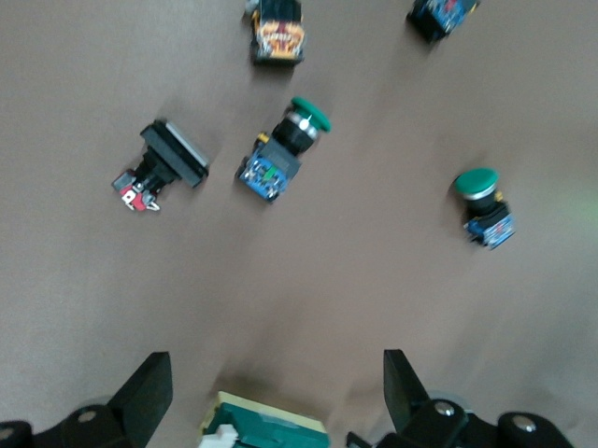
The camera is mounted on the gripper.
From the lens, the point at [292, 399] is about 0.359 m away.
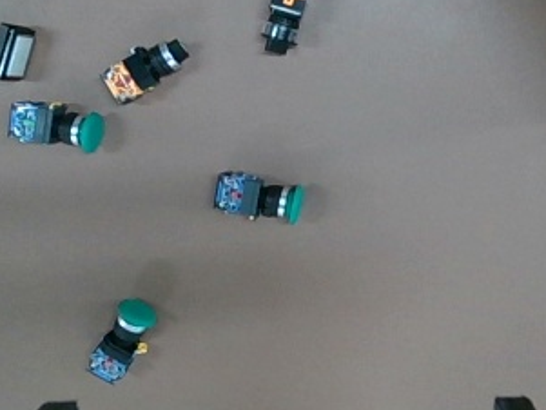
From the lens, the point at [117, 238] is about 0.702 m away.
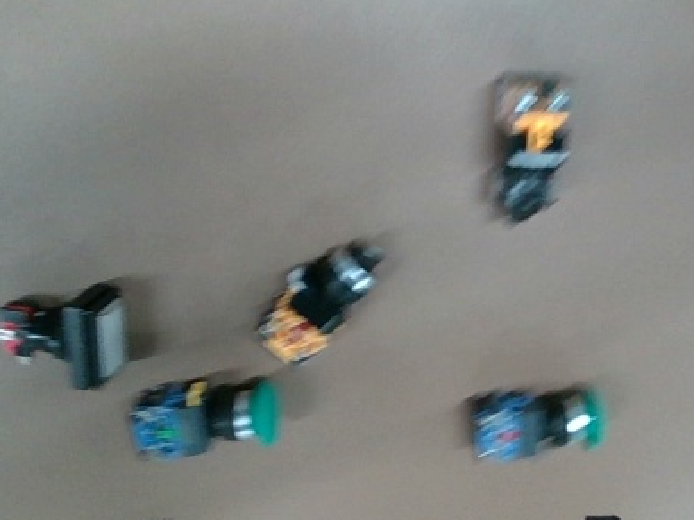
From the lens, the point at [244, 485] is about 0.452 m away.
